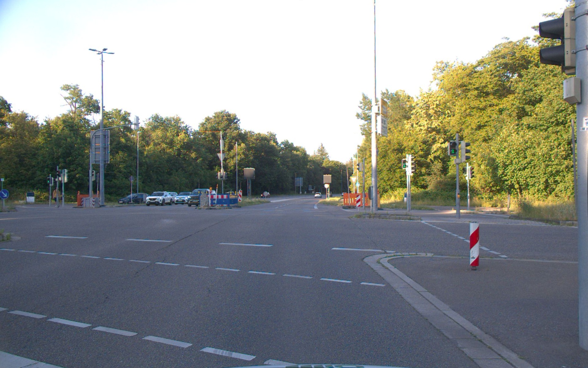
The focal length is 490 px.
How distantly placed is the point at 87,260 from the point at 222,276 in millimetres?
3499

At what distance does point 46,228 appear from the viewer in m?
18.3

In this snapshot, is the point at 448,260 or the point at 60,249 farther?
the point at 60,249

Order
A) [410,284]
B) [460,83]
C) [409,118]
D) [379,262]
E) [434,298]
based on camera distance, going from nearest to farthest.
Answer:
[434,298]
[410,284]
[379,262]
[460,83]
[409,118]

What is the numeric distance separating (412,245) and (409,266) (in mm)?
3099

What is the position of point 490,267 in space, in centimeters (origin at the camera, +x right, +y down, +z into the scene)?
(338, 145, 870)

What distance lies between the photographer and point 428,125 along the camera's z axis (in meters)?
62.7

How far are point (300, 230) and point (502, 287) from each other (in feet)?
30.6

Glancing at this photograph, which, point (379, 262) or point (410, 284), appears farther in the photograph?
point (379, 262)

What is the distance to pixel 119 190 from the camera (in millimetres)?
73931

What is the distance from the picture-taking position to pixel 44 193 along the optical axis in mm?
60415

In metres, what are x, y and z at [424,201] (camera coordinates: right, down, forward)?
(12.10, 1.88, 47.83)

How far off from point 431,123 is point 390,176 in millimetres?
10557

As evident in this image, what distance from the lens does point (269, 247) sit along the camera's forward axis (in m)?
12.0

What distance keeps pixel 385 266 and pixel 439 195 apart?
40355 millimetres

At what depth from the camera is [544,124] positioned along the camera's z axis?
41.4 meters

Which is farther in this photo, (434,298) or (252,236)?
(252,236)

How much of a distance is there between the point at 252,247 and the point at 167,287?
4722 mm

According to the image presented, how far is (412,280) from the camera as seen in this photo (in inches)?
315

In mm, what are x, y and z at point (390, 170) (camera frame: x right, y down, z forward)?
(11088, -1222, 59812)

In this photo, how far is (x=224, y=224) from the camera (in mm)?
19010

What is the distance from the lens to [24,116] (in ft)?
217

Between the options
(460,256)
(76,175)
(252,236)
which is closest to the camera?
(460,256)
